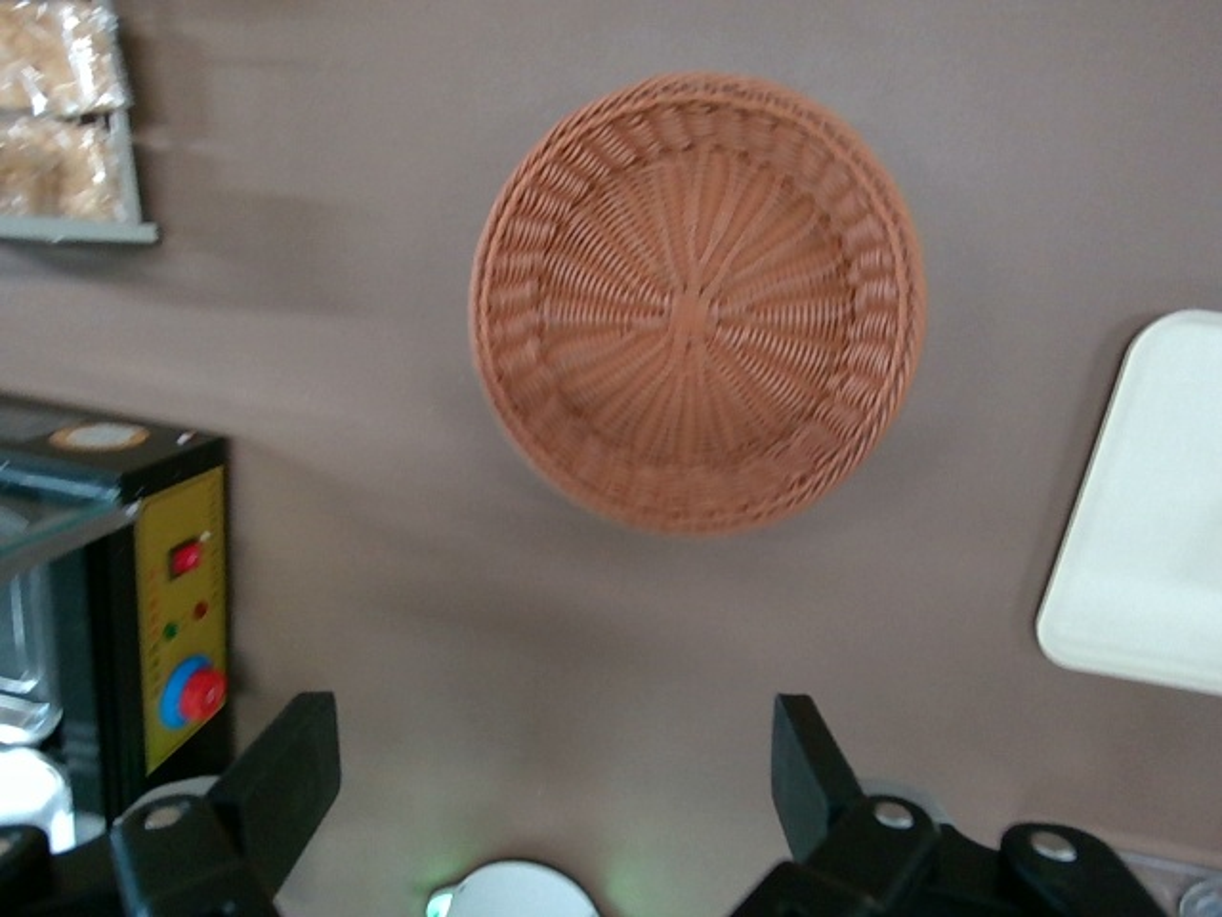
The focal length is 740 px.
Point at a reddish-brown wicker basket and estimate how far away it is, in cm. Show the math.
Pixel: (697, 281)
Endpoints: (697, 73), (697, 532)
Apparent size = 532 − 73 = 459 px
Real size ≈ 29.5 cm
Depth = focal length × real size / apparent size = 740 × 29.5 / 459 = 47.6 cm
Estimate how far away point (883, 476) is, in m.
0.544
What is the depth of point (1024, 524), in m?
0.539
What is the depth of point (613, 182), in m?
0.508
